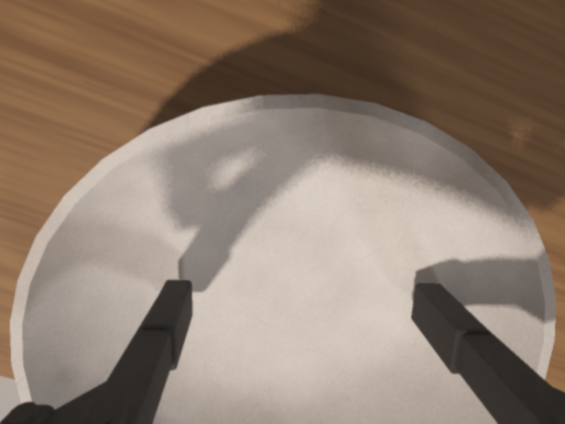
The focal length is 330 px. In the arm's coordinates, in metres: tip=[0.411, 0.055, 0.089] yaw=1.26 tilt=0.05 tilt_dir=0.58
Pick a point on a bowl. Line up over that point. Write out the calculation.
Bowl: at (284, 266)
Spot straight below the gripper: (298, 284)
Error right in the image ≈ -0.006 m
Error up in the image ≈ 0.008 m
Image right, in the arm's axes = (cos(yaw), sin(yaw)) = (cos(1.26), sin(1.26)) = (0.306, 0.952)
Image up, in the arm's axes = (-sin(yaw), cos(yaw)) = (-0.952, 0.306)
Move = error right × image right + error up × image up = -0.006 × (0.306, 0.952) + 0.008 × (-0.952, 0.306) = (-0.009, -0.003) m
Target = tip + move = (0.411, 0.055) + (-0.009, -0.003) = (0.402, 0.052) m
Distance to move = √((-0.009)² + (-0.003)²) = 0.009 m
Lined up already (within 0.02 m)? 0.009 < 0.02, so yes
